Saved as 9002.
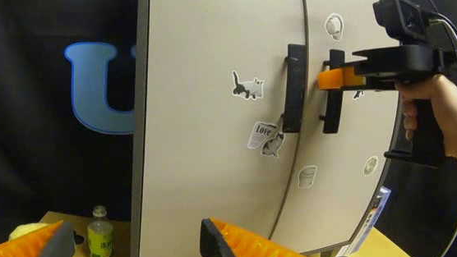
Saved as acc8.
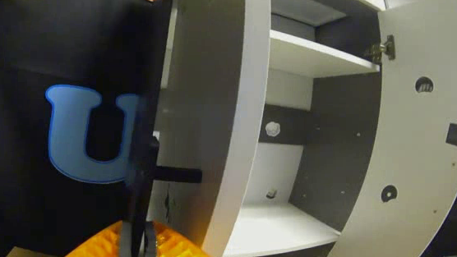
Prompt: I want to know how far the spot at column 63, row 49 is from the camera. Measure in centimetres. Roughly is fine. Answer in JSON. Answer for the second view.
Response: {"estimate_cm": 57}

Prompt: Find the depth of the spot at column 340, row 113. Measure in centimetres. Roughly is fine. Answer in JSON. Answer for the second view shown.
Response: {"estimate_cm": 68}

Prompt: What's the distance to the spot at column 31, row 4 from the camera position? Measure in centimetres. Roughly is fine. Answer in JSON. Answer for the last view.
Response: {"estimate_cm": 51}

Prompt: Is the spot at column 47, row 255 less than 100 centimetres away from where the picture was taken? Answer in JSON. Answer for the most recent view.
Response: {"estimate": true}

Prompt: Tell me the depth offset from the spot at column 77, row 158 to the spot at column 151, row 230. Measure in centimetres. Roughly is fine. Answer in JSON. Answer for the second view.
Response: {"estimate_cm": -52}

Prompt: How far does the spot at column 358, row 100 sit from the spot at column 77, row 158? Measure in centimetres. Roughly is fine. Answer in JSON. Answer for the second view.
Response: {"estimate_cm": 77}

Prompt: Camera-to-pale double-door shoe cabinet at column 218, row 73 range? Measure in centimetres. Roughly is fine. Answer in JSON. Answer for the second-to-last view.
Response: {"estimate_cm": 37}

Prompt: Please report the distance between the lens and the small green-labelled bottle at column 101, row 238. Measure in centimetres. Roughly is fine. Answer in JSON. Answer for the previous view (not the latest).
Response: {"estimate_cm": 52}

